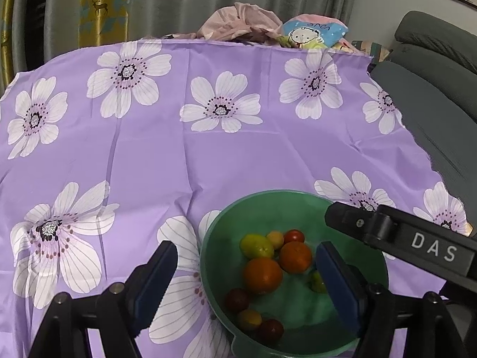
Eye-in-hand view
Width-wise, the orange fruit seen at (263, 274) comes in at 4.4 cm.
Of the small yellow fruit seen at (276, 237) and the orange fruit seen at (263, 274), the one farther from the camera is the small yellow fruit.
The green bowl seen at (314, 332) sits 20.5 cm from the camera.
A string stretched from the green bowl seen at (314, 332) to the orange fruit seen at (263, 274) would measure 9.9 cm.
